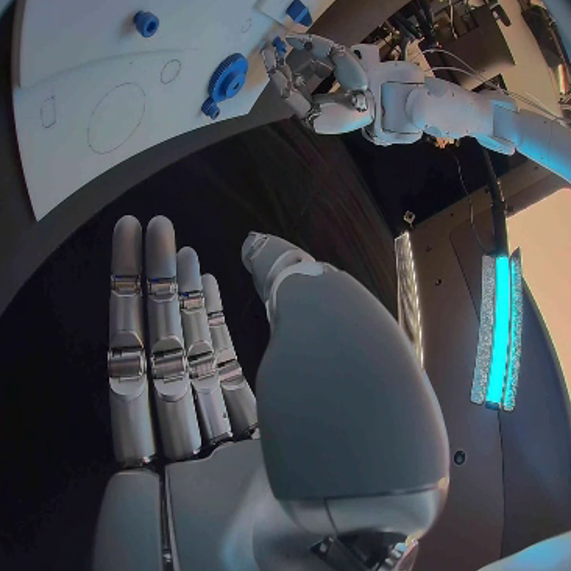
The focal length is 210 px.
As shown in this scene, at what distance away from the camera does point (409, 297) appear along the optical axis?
2.301 m

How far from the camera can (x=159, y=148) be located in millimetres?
259

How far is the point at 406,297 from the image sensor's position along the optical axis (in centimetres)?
234.1

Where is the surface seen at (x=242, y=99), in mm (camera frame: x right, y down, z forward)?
(-71, -269, 321)

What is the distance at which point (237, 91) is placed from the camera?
0.803 feet

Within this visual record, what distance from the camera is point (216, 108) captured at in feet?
0.808

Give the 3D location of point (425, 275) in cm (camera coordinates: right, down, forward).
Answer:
(170.5, -13.5, 226.9)

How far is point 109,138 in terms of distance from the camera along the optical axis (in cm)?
14.2

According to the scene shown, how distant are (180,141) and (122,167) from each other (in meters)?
0.108

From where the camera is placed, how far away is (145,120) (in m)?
0.172

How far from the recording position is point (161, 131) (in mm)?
210

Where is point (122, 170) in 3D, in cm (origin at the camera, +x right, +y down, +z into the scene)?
(-20.8, -12.7, 21.1)

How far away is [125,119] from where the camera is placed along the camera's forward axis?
14.5 cm
